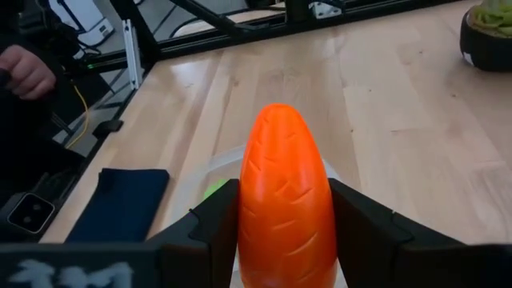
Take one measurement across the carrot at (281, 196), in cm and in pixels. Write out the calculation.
True size ≈ 3.2 cm
Opposite edges: (240, 196), (330, 196)
Size in pixels = 330 − 240 = 90 px
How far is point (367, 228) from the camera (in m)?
0.070
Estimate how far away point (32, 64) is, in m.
0.502
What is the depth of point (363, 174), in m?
0.288
